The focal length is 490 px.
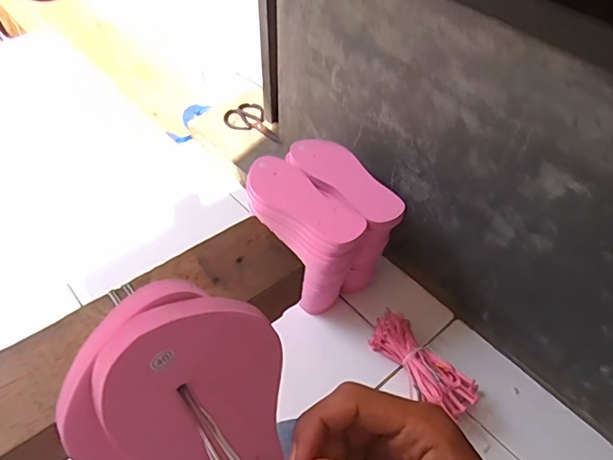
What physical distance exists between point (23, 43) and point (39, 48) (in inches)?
6.61

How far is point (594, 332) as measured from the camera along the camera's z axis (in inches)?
27.49

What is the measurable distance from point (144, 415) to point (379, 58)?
68.4 centimetres

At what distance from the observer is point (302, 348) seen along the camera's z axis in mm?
878

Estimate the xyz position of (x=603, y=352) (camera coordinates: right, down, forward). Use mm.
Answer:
(423, 174, 701)

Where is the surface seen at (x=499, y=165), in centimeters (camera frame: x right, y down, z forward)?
(27.4, -9.1, 69.8)

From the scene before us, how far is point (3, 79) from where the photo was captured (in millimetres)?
1819

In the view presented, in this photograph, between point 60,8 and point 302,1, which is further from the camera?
point 60,8

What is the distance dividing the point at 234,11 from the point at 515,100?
1.276 meters

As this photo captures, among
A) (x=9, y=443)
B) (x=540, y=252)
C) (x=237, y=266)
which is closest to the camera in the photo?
(x=9, y=443)

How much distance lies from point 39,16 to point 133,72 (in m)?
0.730

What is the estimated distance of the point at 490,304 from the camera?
2.697 feet

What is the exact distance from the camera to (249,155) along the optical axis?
113.0 cm

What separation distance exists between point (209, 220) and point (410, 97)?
0.552 metres

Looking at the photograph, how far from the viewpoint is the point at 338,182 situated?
0.837m

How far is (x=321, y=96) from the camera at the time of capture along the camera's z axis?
0.939 meters

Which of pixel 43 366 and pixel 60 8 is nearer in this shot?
pixel 43 366

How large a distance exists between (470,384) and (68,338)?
2.209 feet

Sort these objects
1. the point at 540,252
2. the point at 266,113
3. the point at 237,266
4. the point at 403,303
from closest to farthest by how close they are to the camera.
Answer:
1. the point at 237,266
2. the point at 540,252
3. the point at 403,303
4. the point at 266,113

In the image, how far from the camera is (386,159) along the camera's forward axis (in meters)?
0.875

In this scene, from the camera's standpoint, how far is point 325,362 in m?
0.861

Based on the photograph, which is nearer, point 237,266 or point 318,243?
point 237,266

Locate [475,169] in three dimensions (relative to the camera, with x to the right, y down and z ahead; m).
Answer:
(0.253, -0.090, 0.734)
